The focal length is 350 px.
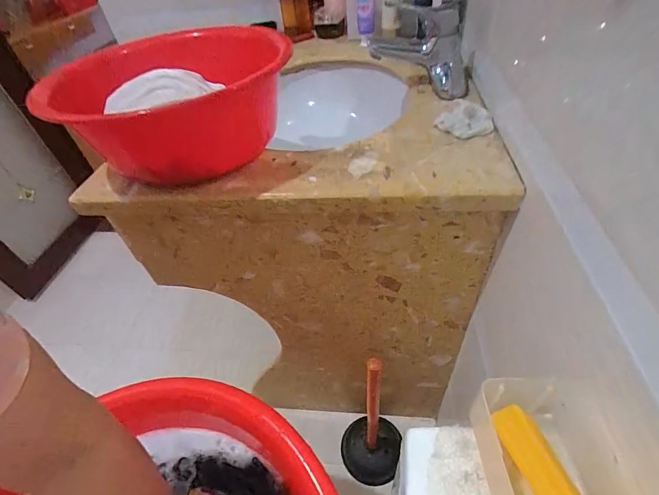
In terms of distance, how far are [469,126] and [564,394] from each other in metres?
0.336

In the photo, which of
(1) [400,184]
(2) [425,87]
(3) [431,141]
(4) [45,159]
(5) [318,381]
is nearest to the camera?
(1) [400,184]

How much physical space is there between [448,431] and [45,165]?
1703 mm

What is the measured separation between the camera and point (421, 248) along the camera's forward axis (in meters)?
0.500

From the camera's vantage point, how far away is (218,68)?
1.932 feet

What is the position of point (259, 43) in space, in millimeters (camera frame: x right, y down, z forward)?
(-103, -302, 518)

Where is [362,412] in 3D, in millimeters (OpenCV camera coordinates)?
(93, 470, 997)

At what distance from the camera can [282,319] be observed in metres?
0.678

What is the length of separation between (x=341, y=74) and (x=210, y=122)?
19.91 inches

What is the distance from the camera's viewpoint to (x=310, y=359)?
0.786 m

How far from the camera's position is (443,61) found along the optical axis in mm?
547

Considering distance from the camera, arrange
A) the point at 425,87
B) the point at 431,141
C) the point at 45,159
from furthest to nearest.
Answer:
the point at 45,159 → the point at 425,87 → the point at 431,141

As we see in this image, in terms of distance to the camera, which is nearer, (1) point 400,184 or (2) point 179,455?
(1) point 400,184

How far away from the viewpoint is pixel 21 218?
1372 millimetres

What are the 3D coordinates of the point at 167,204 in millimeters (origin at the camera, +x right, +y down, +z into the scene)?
(-213, -57, 460)

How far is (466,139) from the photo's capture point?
1.534 ft

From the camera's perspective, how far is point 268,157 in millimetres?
495

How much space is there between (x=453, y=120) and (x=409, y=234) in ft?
0.538

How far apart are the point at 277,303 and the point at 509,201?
0.410m

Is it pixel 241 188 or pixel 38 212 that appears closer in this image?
pixel 241 188

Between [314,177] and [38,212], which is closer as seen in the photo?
[314,177]

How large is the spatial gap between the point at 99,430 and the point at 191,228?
0.270m

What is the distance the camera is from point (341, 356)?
0.762 m
